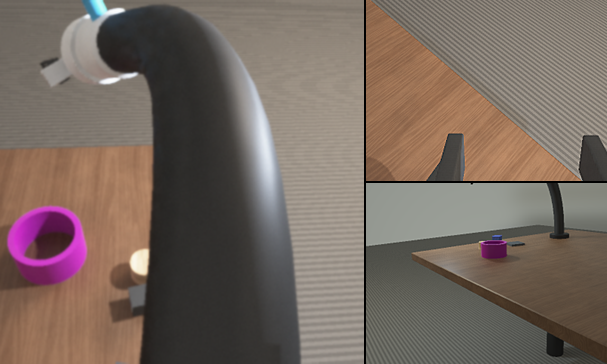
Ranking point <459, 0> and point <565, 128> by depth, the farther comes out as point <459, 0>.
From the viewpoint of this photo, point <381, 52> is 445 millimeters away.
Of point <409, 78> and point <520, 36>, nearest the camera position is point <409, 78>.
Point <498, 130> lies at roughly 405 millimeters from the camera.
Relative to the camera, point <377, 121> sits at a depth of 389 millimeters.
